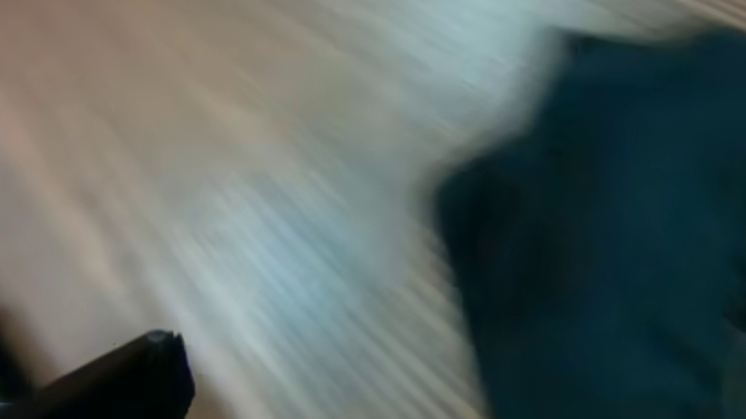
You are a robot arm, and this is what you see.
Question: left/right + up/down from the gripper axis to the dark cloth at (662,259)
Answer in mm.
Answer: Right: 68 millimeters / down: 44 millimeters.

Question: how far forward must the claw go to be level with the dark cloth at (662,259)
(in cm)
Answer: About 9.2 centimeters.

